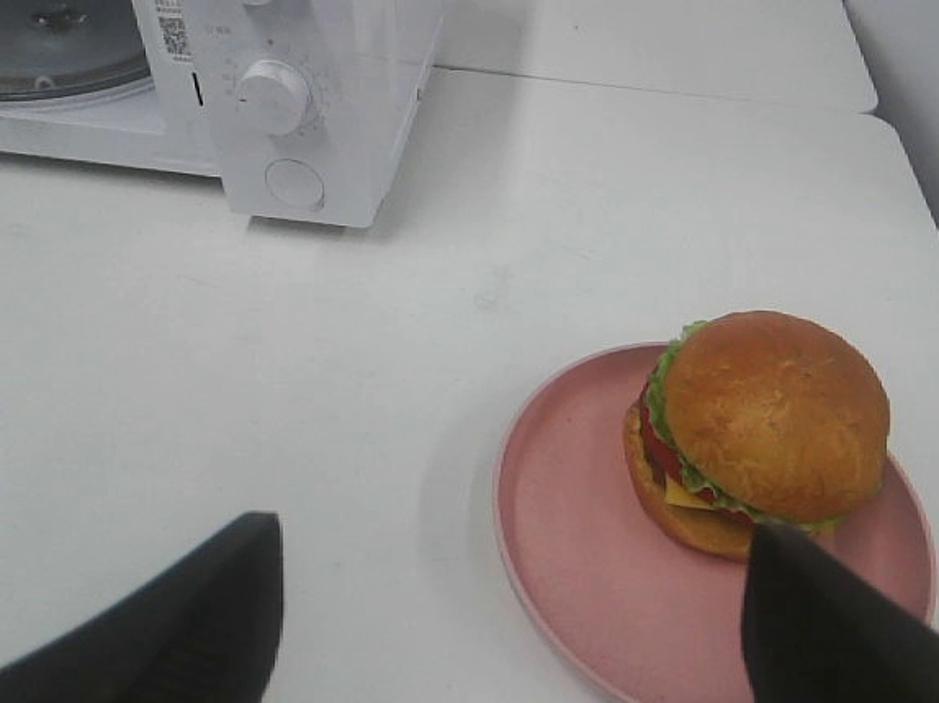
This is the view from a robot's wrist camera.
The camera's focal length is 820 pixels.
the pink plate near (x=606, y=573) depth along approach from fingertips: 8 inches
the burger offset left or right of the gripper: right: 4 inches
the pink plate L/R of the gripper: right
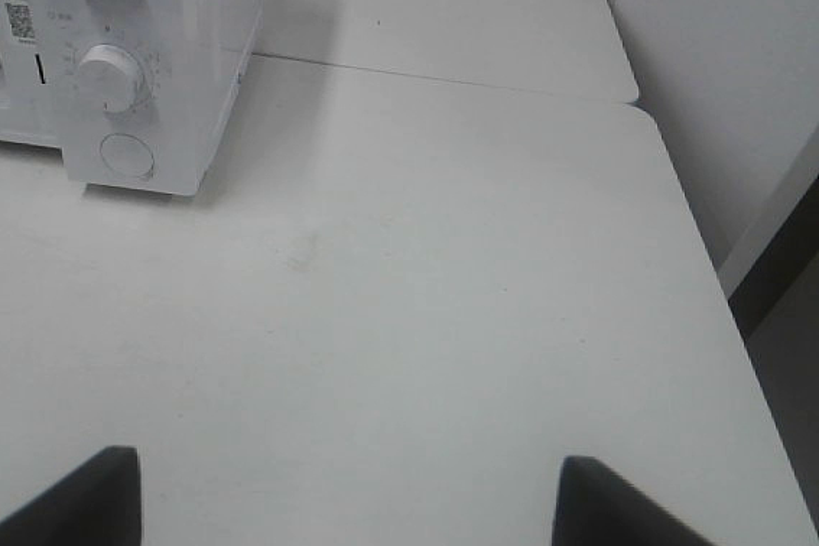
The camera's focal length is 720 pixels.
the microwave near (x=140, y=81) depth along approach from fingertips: 15 inches
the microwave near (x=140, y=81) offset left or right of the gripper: left: 5 inches
